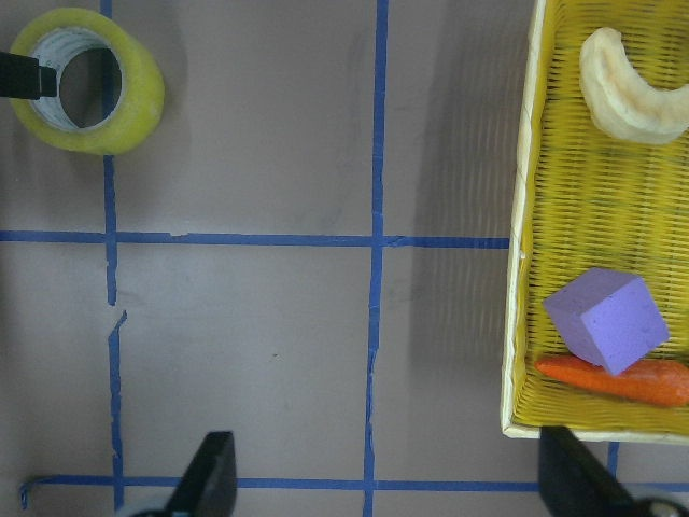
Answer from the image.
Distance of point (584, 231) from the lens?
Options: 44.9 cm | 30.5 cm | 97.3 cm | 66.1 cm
44.9 cm

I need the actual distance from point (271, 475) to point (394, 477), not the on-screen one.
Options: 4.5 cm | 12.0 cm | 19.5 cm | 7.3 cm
12.0 cm

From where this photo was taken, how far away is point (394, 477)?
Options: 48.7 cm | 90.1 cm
48.7 cm

